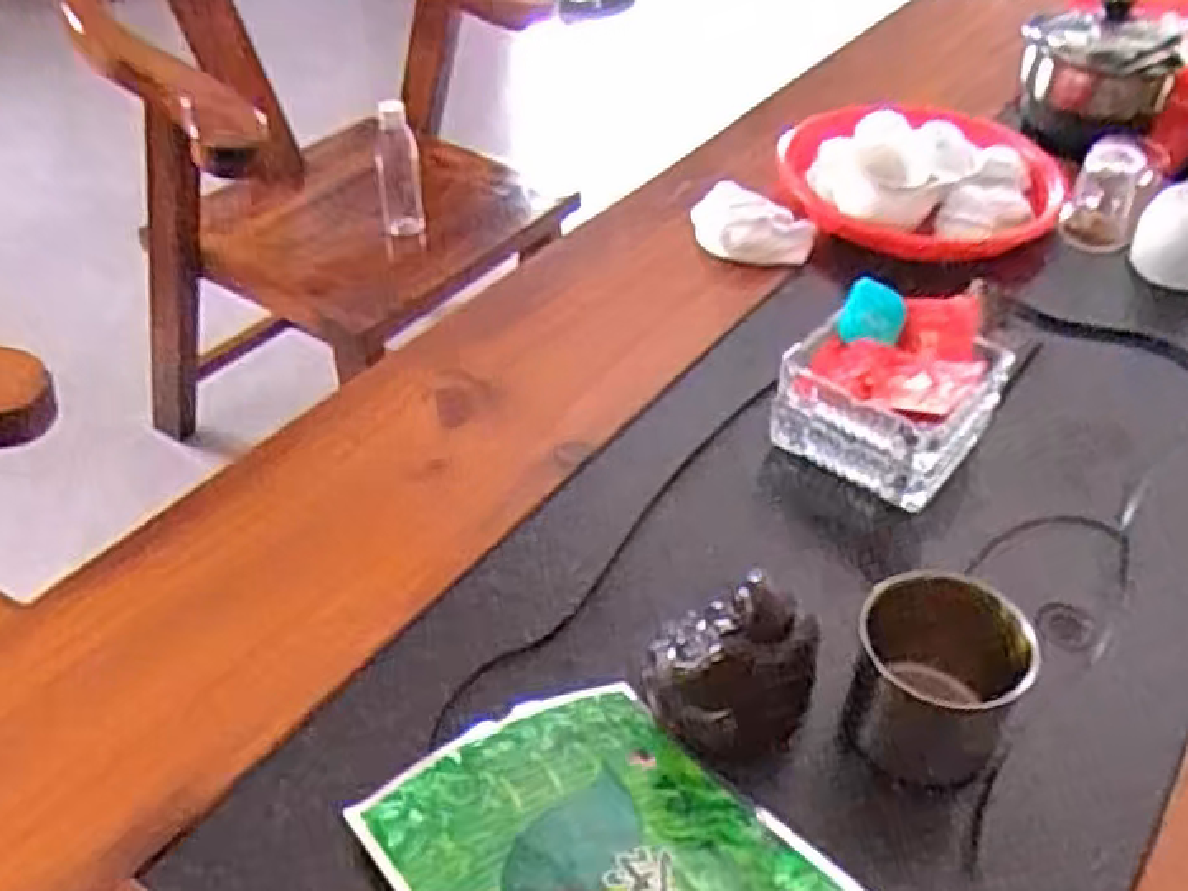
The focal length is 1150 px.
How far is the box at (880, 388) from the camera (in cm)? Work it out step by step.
Endpoints: (982, 280), (869, 492)
Actual size ≈ 16.8 cm
Apparent size = √((982 - 869)² + (492 - 280)²) = 240 px
Depth = focal length · actual size / apparent size = 1150 · 16.8 / 240 = 80.5 cm
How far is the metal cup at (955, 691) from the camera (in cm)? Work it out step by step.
Endpoints: (939, 570), (939, 787)
Actual size ≈ 11.7 cm
Apparent size = 787 - 570 = 217 px
Depth = focal length · actual size / apparent size = 1150 · 11.7 / 217 = 62.0 cm
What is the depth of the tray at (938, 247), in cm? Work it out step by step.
Endpoints: (777, 171), (1069, 189)
Actual size ≈ 27.6 cm
Apparent size = √((1069 - 777)² + (189 - 171)²) = 293 px
Depth = focal length · actual size / apparent size = 1150 · 27.6 / 293 = 108.3 cm
